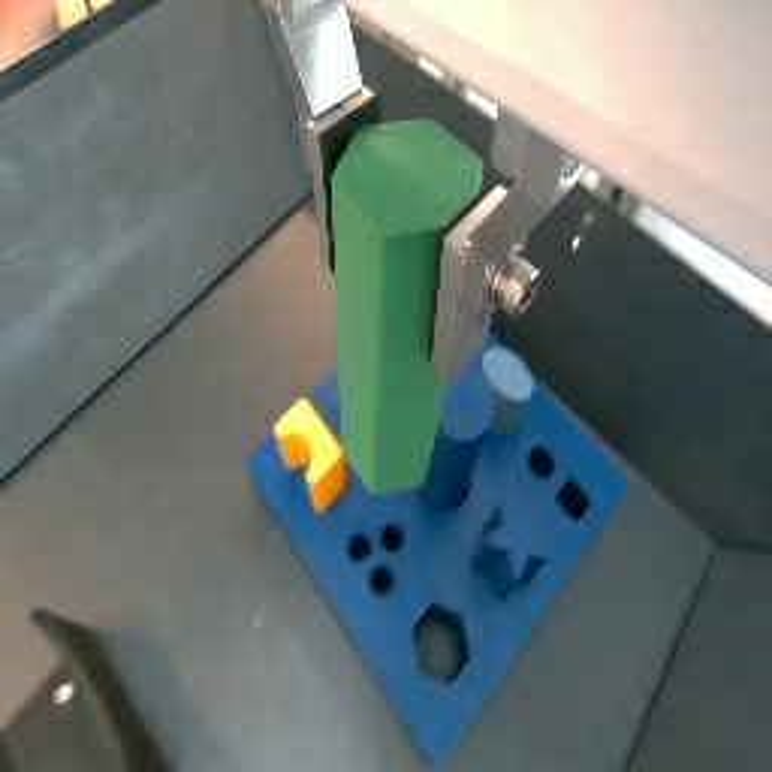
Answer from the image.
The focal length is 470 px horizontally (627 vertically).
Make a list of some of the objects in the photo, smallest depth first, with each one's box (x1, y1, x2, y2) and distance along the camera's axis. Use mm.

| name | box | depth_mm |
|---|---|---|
| blue cylinder | [422, 368, 492, 510] | 303 |
| yellow arch block | [274, 398, 347, 513] | 359 |
| blue board with holes | [247, 386, 627, 766] | 360 |

